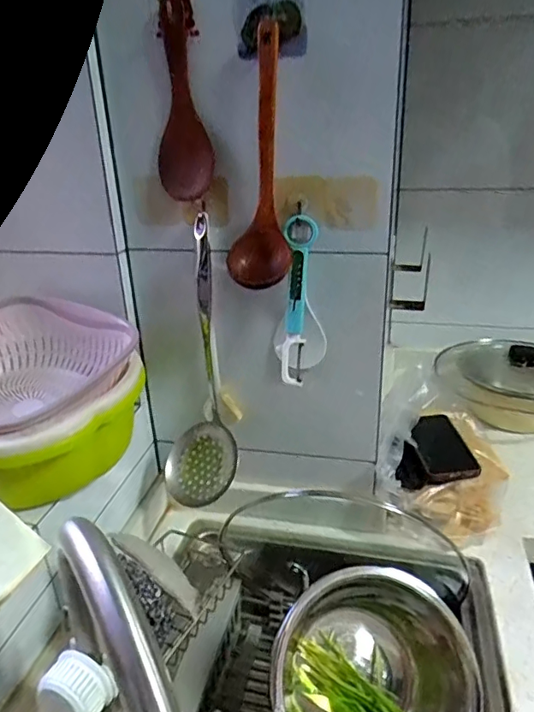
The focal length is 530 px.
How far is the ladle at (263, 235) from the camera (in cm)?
57.7
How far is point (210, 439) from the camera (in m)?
0.623
